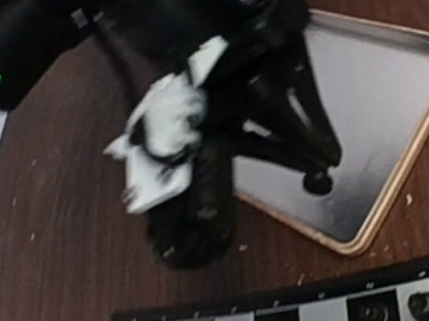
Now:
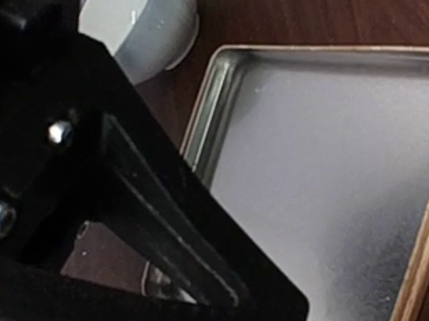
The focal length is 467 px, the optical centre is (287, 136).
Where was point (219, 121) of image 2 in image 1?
hidden
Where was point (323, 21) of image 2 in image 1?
[367, 7]
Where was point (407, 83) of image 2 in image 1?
[417, 54]
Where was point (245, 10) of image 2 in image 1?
out of view
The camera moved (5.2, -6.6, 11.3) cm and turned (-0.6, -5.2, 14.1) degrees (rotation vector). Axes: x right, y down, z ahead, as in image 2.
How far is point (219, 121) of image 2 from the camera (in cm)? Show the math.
In image 1: hidden, so can't triangulate
Depth by eye ~ 29.2 cm
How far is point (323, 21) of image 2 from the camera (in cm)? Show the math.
In image 1: (367, 7)
Lens distortion: too large to triangulate
Depth by eye ~ 26.4 cm
